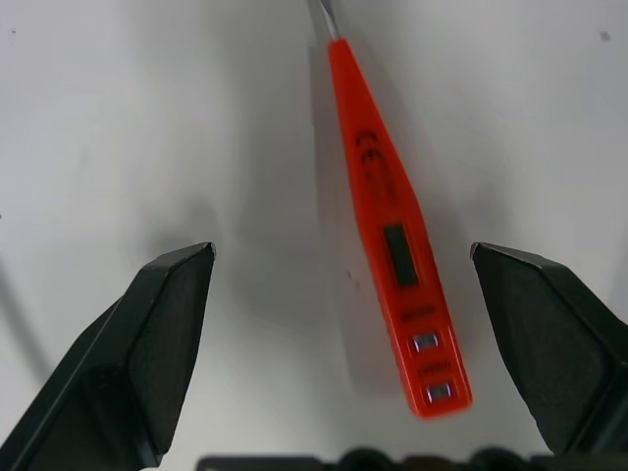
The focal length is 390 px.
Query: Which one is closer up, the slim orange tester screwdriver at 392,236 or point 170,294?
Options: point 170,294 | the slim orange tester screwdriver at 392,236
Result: point 170,294
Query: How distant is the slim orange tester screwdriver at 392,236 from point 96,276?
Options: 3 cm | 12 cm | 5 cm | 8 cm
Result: 8 cm
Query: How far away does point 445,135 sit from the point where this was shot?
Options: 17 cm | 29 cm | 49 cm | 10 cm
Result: 10 cm
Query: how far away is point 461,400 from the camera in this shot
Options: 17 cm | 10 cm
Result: 10 cm
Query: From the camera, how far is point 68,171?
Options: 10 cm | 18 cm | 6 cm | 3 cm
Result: 10 cm
